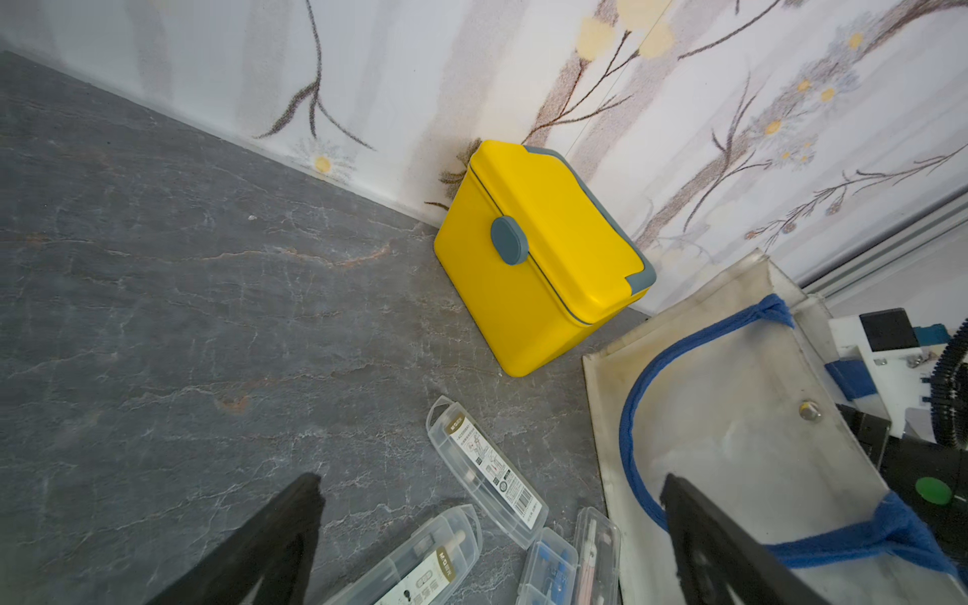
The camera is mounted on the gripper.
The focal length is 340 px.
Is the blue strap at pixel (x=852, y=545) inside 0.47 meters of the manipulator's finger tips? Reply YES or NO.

YES

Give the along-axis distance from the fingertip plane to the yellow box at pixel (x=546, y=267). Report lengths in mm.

226 millimeters

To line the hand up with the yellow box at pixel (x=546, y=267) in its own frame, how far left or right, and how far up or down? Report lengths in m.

right by 0.050 meters; down by 0.028 meters

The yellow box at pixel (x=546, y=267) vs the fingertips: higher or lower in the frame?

higher

